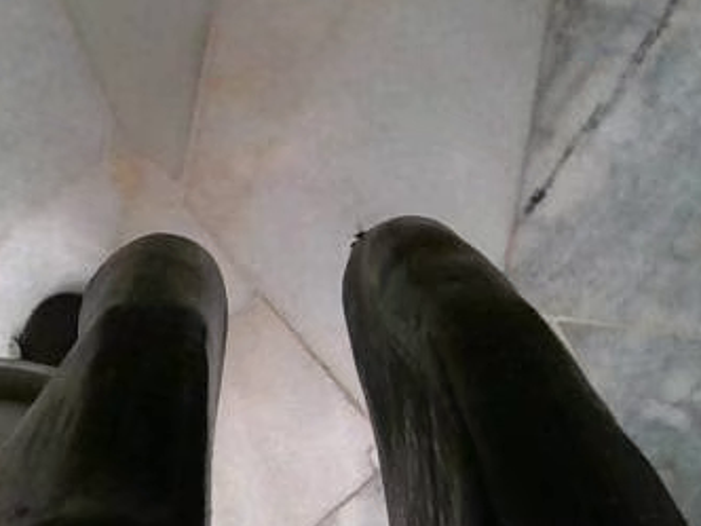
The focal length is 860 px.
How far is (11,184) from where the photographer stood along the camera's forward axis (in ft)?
1.86

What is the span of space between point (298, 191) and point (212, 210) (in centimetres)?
6.3

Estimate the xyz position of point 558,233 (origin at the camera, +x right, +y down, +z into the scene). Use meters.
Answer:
(0.154, -0.021, 0.673)

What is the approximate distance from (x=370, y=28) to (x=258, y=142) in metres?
0.11

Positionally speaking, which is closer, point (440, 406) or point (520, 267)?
point (440, 406)

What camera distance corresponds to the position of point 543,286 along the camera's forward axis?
67.4 cm

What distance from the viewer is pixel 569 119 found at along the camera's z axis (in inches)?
26.26

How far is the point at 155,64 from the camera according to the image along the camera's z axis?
0.59m

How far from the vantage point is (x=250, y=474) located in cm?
62.3

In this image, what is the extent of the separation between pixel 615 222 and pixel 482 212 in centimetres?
10.8

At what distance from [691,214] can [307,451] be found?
1.138 feet

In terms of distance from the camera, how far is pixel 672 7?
681 mm

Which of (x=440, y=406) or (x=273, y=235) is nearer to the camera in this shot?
(x=440, y=406)

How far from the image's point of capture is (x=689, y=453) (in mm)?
718

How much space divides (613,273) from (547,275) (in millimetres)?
53

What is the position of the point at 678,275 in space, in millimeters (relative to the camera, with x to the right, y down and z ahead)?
(251, 12, 703)

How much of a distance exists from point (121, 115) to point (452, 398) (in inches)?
21.87

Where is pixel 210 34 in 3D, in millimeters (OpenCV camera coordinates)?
(-97, -156, 593)

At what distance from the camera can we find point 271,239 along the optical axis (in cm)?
61.7

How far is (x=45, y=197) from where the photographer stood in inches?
22.51
